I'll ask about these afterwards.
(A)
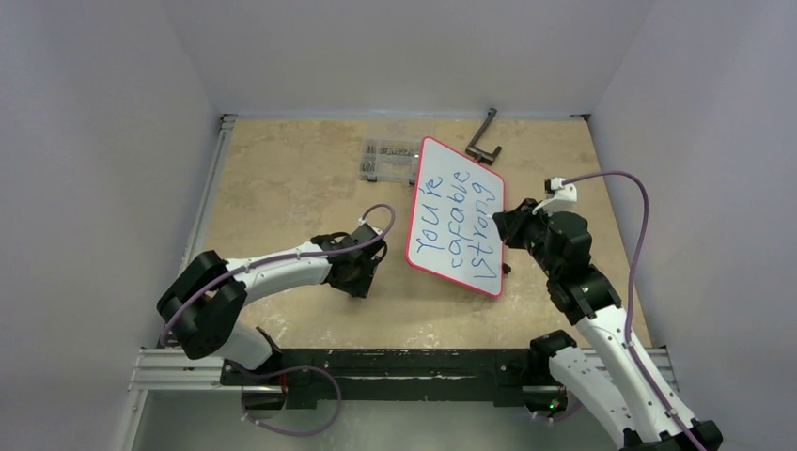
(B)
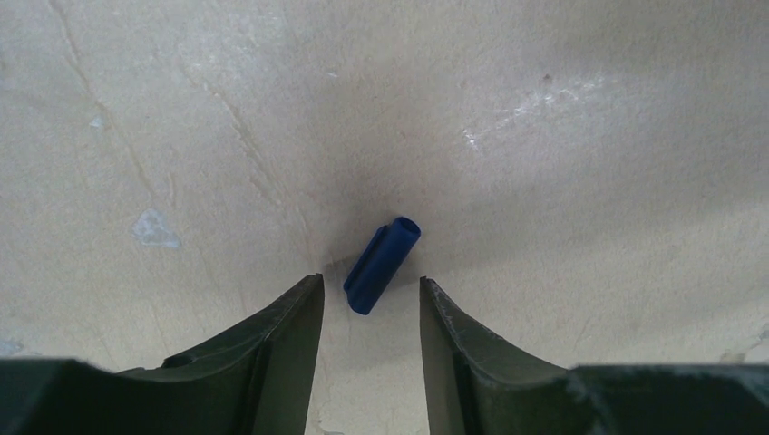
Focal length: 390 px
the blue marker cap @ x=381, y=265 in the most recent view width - 0.6 in
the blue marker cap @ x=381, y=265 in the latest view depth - 5.8 in
